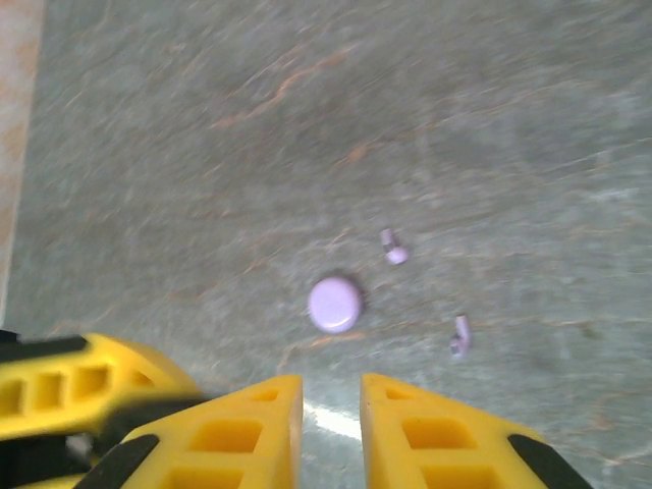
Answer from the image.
**I need to know if the worktop located at (204, 153) is closer than 90 centimeters to the camera.**
Yep.

**Which is farther out, the point at (52, 235) or the lavender disc located at (334, 304)?**
The point at (52, 235).

**How far back from the lens is the point at (61, 130)?**
About 56.8 centimeters.

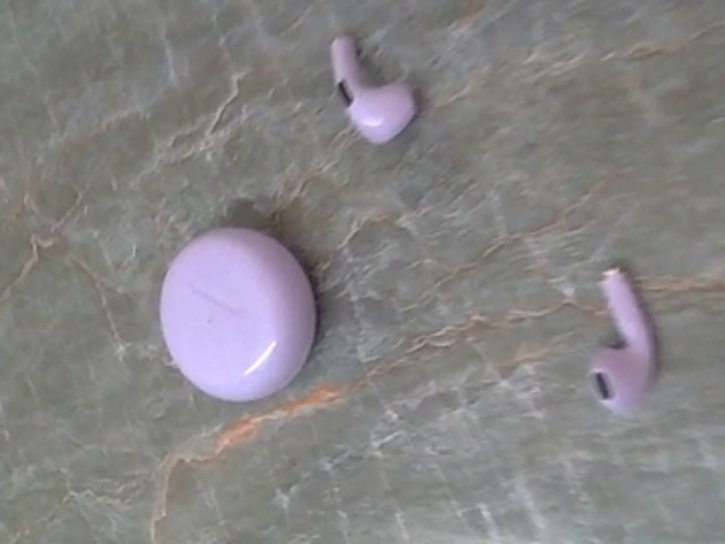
**I need to know if the lavender case located at (239, 312) is closer than 10 centimeters to the camera.**
Nope.

**Which is farther out, the point at (465, 346) or the point at (17, 231)?**
The point at (17, 231).

**How far back from the lens is the point at (721, 516)?**
About 17.2 centimeters.

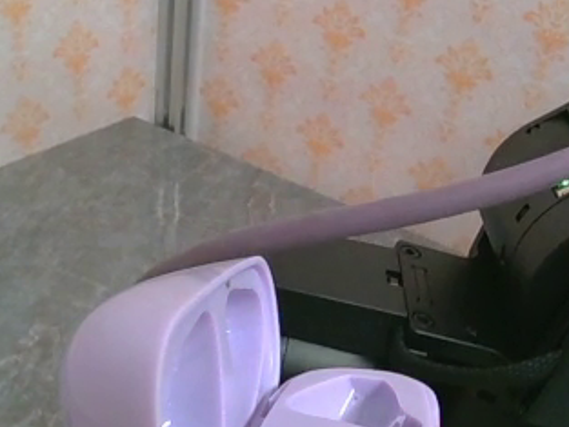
**I need to know if the point at (59, 357) is closer than 79 centimeters to the camera.**
Yep.

**Which is farther out, the point at (519, 406) or the point at (109, 20)?**
The point at (109, 20).

**How far back from the lens is the point at (73, 133)?**
About 79.7 centimeters.

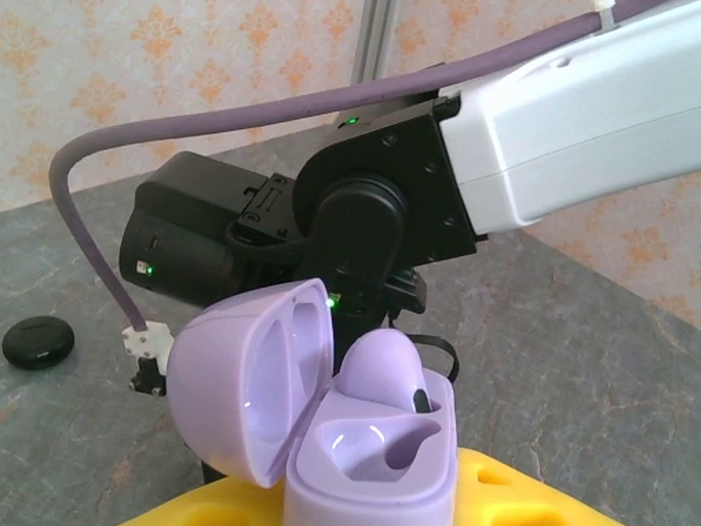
**I need to know if the green light located at (350, 121) is closer than 39 centimeters to the camera.**
Yep.

**Which is farther out, the flat black disc located at (39, 342) or the lavender charging case located at (372, 489)?**
The flat black disc.

**How far back from the lens is the point at (183, 339)?**
About 6.6 centimeters.

